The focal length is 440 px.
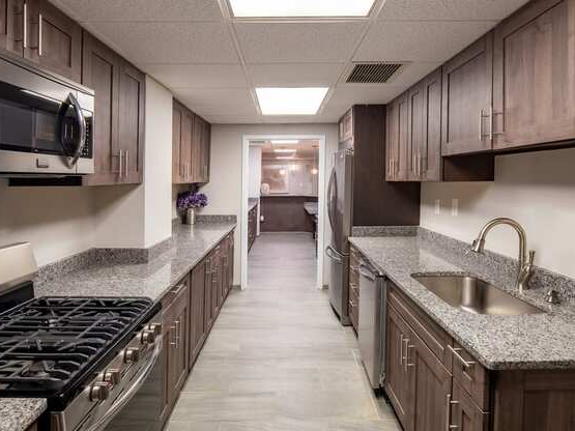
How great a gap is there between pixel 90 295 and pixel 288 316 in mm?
2789

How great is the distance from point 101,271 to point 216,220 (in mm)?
3064

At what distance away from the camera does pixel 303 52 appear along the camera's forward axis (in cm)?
253

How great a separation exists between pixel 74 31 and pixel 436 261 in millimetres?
2575

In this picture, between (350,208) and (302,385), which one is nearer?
(302,385)

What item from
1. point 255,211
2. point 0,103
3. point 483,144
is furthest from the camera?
point 255,211

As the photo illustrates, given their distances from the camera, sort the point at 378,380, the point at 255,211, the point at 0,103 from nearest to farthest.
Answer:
the point at 0,103 < the point at 378,380 < the point at 255,211

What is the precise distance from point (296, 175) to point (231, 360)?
10.6m

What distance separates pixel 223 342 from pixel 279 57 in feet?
8.11

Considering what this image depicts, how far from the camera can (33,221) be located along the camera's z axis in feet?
7.40

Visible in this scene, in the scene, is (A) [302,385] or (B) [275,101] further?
(B) [275,101]

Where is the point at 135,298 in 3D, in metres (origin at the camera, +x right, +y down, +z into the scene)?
(-0.73, 0.40, 2.07)

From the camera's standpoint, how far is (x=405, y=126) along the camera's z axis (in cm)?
371

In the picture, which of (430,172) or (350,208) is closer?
(430,172)

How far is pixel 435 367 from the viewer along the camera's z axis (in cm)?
188

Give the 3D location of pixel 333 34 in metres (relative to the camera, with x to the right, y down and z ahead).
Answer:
(0.23, -0.93, 2.25)

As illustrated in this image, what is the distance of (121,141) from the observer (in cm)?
257

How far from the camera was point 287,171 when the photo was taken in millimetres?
13864

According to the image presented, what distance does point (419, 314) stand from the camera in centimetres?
212

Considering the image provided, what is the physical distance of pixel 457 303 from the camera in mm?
2580

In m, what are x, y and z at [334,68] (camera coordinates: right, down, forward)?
(0.31, -0.97, 2.90)

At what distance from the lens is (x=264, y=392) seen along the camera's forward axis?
297 cm

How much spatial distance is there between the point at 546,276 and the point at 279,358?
6.83ft
